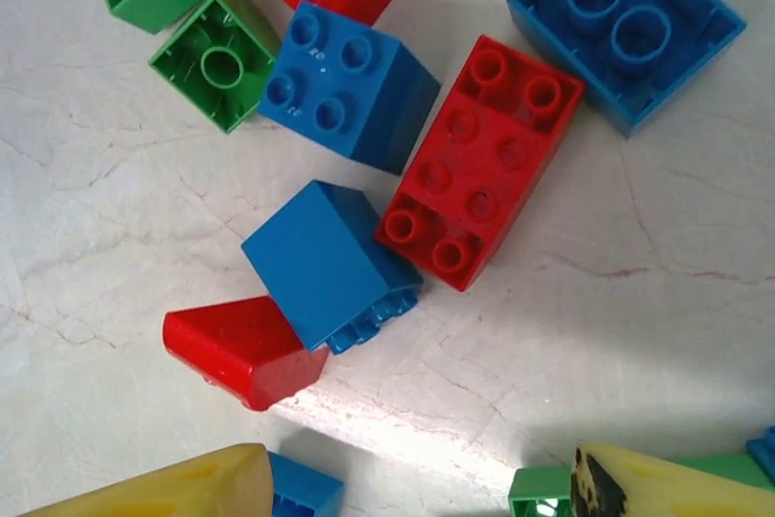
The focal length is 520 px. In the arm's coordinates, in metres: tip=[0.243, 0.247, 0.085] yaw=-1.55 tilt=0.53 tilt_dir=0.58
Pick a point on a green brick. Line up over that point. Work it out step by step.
Green brick: pixel (218, 58)
Where the gripper would land: (488, 384)
Gap right in the image ≈ -0.083 m
Gap up in the image ≈ 0.106 m
Image right, in the arm's axes = (cos(yaw), sin(yaw)) = (cos(-1.55), sin(-1.55)) = (0.021, -1.000)
Image up, in the arm's axes = (-sin(yaw), cos(yaw)) = (1.000, 0.021)
Move = gap right * image right + gap up * image up = -0.083 * (0.021, -1.000) + 0.106 * (1.000, 0.021) = (0.104, 0.085) m
New position = tip + move = (0.243, 0.247) + (0.104, 0.085) = (0.347, 0.332) m
Length of the move = sqrt(0.104^2 + 0.085^2) = 0.134 m
Lined up already (within 0.02 m)? 0.134 >= 0.02, so no
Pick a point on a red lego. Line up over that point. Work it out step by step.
Red lego: pixel (501, 124)
Where the gripper would land: (488, 384)
Gap right in the image ≈ 0.008 m
Gap up in the image ≈ 0.075 m
Image right, in the arm's axes = (cos(yaw), sin(yaw)) = (cos(-1.55), sin(-1.55)) = (0.021, -1.000)
Image up, in the arm's axes = (-sin(yaw), cos(yaw)) = (1.000, 0.021)
Move = gap right * image right + gap up * image up = 0.008 * (0.021, -1.000) + 0.075 * (1.000, 0.021) = (0.075, -0.006) m
New position = tip + move = (0.243, 0.247) + (0.075, -0.006) = (0.318, 0.241) m
Length of the move = sqrt(0.075^2 + (-0.006)^2) = 0.075 m
Lined up already (within 0.02 m)? 0.075 >= 0.02, so no
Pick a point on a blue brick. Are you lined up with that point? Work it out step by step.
Blue brick: pixel (346, 85)
Where the gripper would land: (488, 384)
Gap right in the image ≈ -0.028 m
Gap up in the image ≈ 0.083 m
Image right, in the arm's axes = (cos(yaw), sin(yaw)) = (cos(-1.55), sin(-1.55)) = (0.021, -1.000)
Image up, in the arm's axes = (-sin(yaw), cos(yaw)) = (1.000, 0.021)
Move = gap right * image right + gap up * image up = -0.028 * (0.021, -1.000) + 0.083 * (1.000, 0.021) = (0.082, 0.030) m
New position = tip + move = (0.243, 0.247) + (0.082, 0.030) = (0.325, 0.277) m
Length of the move = sqrt(0.082^2 + 0.030^2) = 0.087 m
Lined up (within 0.02 m)? 0.087 >= 0.02, so no
